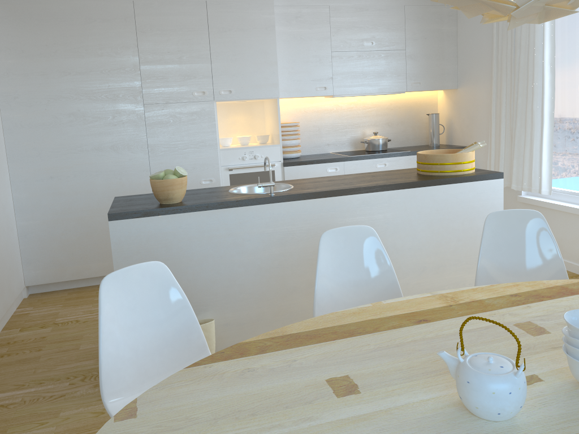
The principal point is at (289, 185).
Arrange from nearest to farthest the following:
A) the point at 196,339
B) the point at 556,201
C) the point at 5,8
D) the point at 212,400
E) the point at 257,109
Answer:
1. the point at 212,400
2. the point at 196,339
3. the point at 5,8
4. the point at 556,201
5. the point at 257,109

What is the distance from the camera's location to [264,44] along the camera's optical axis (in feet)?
14.7

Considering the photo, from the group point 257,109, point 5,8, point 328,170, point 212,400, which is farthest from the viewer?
point 257,109

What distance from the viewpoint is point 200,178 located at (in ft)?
14.7

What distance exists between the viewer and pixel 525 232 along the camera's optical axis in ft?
7.64

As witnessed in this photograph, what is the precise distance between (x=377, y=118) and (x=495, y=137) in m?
1.29

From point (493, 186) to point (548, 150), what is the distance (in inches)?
49.4

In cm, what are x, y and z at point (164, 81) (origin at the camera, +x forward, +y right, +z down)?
(429, -107, -90)

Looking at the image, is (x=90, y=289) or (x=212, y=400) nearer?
(x=212, y=400)

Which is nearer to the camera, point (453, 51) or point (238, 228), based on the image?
point (238, 228)

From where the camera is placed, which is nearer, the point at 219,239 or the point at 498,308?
the point at 498,308

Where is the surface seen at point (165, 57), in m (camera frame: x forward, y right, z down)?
(4.27, -1.06, -1.09)

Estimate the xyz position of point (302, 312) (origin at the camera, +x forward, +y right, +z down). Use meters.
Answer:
(2.94, 0.08, 0.75)

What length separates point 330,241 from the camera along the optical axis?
2.17m

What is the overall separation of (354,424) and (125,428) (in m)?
0.51

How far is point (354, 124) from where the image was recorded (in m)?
5.44

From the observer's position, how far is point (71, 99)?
4107mm

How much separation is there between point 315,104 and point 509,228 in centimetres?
323

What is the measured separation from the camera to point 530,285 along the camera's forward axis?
1.84 metres

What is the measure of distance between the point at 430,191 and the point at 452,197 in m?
0.16

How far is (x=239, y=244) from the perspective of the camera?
2787mm

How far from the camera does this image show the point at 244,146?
472 centimetres

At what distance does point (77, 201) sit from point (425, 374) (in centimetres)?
365
